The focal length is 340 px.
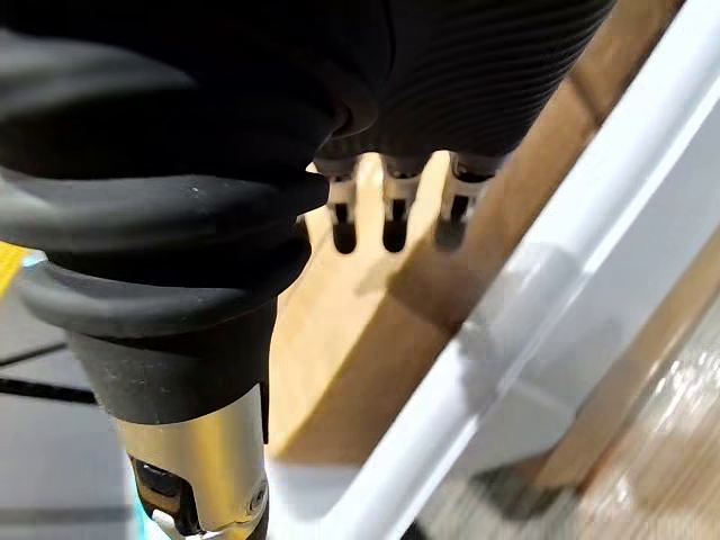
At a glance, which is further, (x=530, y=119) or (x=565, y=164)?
(x=565, y=164)

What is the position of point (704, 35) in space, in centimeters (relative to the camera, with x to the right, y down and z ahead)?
(15.6, -11.1, 14.4)

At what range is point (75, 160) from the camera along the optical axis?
4.3cm

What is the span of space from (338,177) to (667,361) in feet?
1.761

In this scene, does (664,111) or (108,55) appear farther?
(664,111)

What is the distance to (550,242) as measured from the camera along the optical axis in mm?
163

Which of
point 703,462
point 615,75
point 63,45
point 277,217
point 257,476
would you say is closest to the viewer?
point 63,45

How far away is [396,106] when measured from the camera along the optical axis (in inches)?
2.64

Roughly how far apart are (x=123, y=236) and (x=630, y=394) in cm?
59.0

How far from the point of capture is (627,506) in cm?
42.8

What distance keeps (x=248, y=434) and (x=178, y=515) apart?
26 mm

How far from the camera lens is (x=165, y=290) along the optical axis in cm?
5.2

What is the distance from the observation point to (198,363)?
63 mm

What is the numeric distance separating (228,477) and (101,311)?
0.053 m

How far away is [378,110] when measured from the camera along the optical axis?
66 mm

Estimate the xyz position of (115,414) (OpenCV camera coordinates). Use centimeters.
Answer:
(-4.7, 2.6, 6.8)

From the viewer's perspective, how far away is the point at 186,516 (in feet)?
0.269

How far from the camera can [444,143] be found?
8.1cm

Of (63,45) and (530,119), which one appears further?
(530,119)

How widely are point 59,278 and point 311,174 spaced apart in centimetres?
4.3

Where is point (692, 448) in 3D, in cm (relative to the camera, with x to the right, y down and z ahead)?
(40.5, 19.4, 40.3)

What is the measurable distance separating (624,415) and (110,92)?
0.599 meters

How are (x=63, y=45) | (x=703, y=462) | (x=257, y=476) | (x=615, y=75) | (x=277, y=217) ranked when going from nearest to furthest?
(x=63, y=45), (x=277, y=217), (x=257, y=476), (x=615, y=75), (x=703, y=462)
